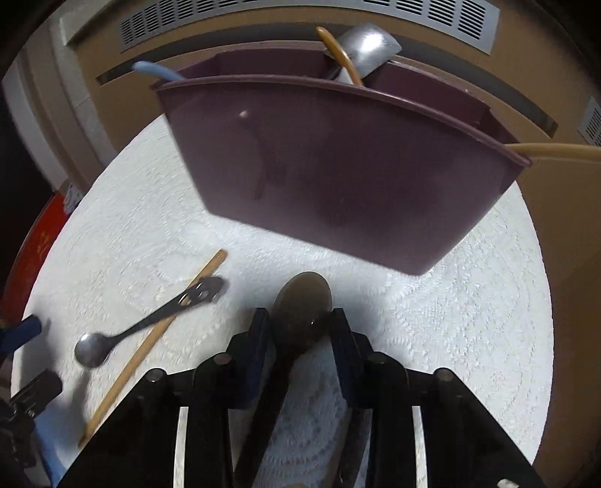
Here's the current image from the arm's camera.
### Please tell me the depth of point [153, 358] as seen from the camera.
Depth: 0.113 metres.

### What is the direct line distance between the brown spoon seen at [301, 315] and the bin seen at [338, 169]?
0.076 metres

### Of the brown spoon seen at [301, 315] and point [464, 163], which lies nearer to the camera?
Point [464, 163] is closest.

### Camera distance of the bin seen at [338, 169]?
The depth is 0.101 metres.

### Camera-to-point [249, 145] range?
Somewhere near 0.105 metres.

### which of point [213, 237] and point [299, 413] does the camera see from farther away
Point [213, 237] is further.

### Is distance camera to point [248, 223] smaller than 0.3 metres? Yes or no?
yes

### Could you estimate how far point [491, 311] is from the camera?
Depth: 0.126 metres.

